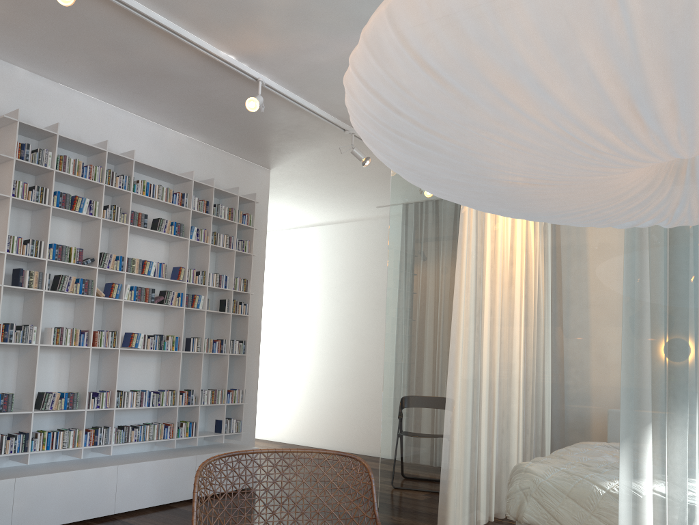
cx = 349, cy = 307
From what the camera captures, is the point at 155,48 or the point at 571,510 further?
the point at 155,48

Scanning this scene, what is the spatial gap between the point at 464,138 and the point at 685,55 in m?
0.40

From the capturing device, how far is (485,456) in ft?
8.73

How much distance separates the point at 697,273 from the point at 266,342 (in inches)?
246

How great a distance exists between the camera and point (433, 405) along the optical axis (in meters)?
2.83

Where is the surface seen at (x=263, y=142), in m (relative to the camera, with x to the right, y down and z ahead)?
(-0.70, -1.34, 4.89)

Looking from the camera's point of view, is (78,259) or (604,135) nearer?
(604,135)

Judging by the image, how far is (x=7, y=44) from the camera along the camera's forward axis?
3487 millimetres

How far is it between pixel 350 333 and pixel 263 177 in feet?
7.88

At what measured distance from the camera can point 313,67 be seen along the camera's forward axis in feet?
11.8

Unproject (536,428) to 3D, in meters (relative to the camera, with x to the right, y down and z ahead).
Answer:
(0.79, 0.51, 2.54)

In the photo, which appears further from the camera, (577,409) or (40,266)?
(40,266)

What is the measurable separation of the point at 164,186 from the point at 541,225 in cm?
308

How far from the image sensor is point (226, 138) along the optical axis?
4832mm

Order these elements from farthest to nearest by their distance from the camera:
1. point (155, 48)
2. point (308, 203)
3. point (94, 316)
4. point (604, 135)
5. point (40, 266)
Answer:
point (308, 203) → point (94, 316) → point (40, 266) → point (155, 48) → point (604, 135)

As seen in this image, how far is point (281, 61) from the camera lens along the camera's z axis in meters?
3.54

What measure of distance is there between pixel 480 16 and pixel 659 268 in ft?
5.93

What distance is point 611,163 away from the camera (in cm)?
113

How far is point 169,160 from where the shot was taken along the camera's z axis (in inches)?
184

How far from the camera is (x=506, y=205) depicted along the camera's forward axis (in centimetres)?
149

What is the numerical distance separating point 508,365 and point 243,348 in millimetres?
2819

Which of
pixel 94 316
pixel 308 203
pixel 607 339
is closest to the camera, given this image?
pixel 607 339

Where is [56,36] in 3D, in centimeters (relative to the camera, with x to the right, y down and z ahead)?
(-163, -151, 337)
